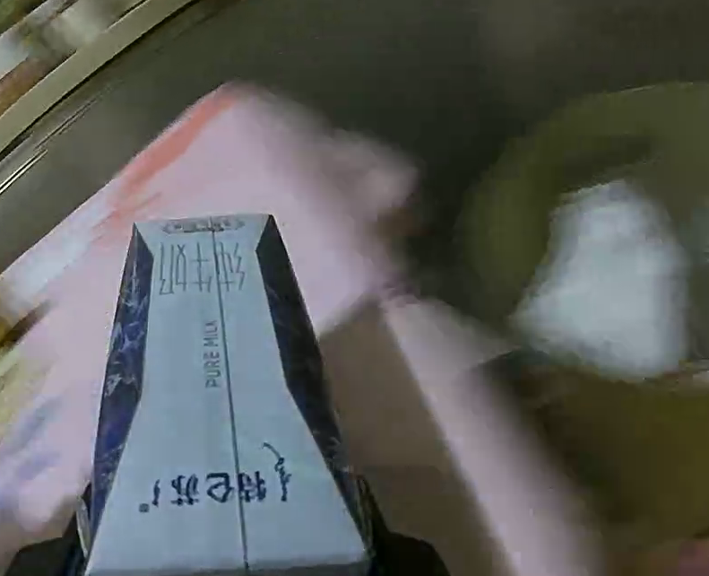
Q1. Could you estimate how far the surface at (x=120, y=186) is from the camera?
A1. 432 mm

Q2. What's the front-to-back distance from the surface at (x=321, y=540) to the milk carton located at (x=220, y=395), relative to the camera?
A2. 21 mm

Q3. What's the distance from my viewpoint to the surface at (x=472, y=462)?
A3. 133 mm

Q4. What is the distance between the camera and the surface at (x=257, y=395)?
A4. 106 mm

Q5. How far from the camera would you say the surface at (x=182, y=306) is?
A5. 125 mm

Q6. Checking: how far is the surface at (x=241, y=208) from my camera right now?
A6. 280 mm

